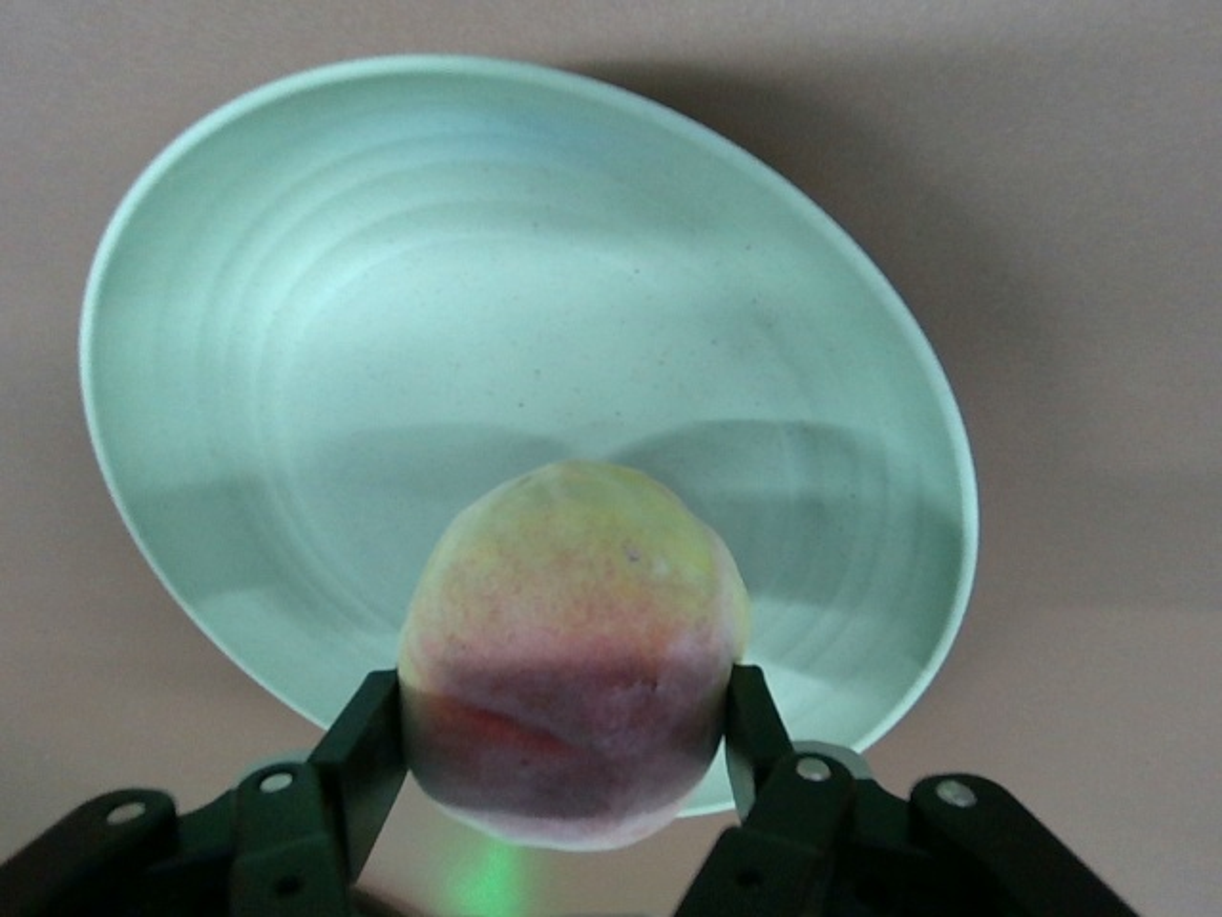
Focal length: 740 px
[request] Give your best guess for how wide the peach is. (Unit: millimetres) Number only.
[reply] 62
[request] please estimate depth for the peach
(Unit: millimetres) Number only.
[reply] 128
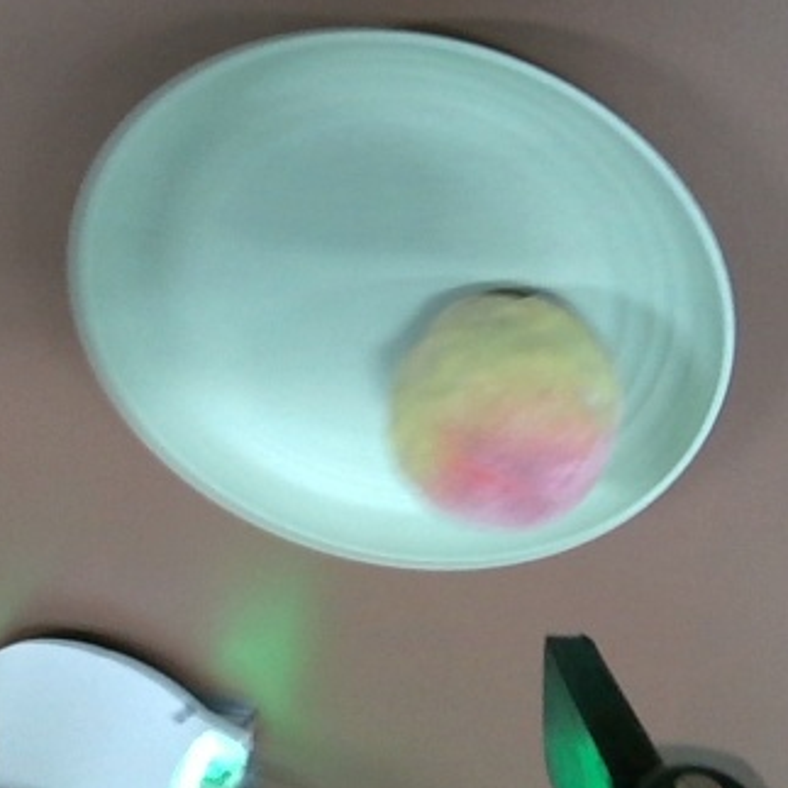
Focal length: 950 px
[request] please estimate depth for the peach
(Unit: millimetres) Number only.
[reply] 293
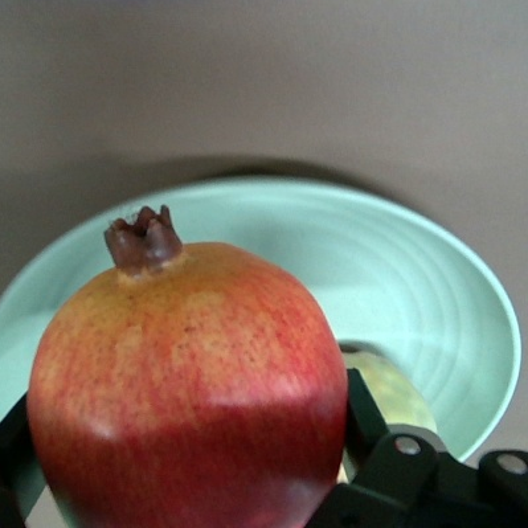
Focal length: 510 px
[request] please estimate depth for the green plate
(Unit: millimetres) Number only.
[reply] 206
